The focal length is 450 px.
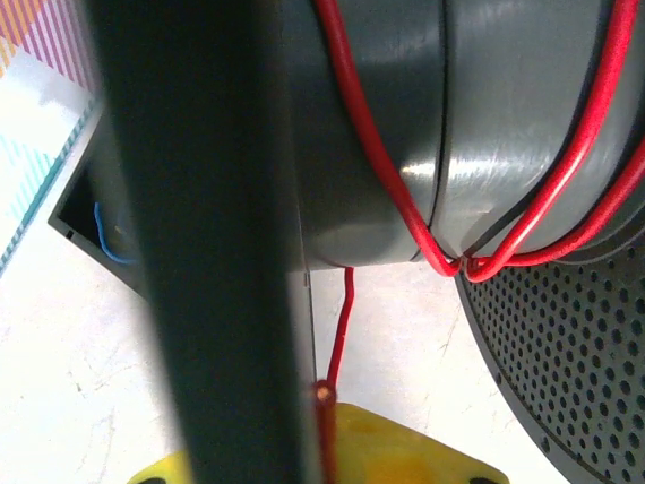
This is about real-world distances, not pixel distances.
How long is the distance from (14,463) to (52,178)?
302mm

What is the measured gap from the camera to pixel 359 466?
66mm

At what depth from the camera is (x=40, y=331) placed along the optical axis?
443mm

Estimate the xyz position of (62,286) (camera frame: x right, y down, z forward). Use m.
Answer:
(-0.265, 0.046, 0.443)

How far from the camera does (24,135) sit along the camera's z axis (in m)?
0.485

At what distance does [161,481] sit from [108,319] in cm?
39.4

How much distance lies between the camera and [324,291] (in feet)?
1.079

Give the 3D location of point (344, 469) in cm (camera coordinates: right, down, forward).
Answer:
(0.3, 3.3, 6.4)

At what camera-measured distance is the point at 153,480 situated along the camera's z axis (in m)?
0.060

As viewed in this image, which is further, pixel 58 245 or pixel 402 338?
pixel 58 245

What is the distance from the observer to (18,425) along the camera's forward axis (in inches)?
16.80

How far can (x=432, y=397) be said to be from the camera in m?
0.284

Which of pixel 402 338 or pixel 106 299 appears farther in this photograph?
pixel 106 299

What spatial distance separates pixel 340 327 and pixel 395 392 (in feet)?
0.191

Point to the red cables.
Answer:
(353, 117)

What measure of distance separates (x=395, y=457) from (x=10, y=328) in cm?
52.7

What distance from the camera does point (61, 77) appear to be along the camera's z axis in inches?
19.23

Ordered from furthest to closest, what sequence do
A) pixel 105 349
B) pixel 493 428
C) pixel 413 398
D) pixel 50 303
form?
1. pixel 50 303
2. pixel 105 349
3. pixel 413 398
4. pixel 493 428
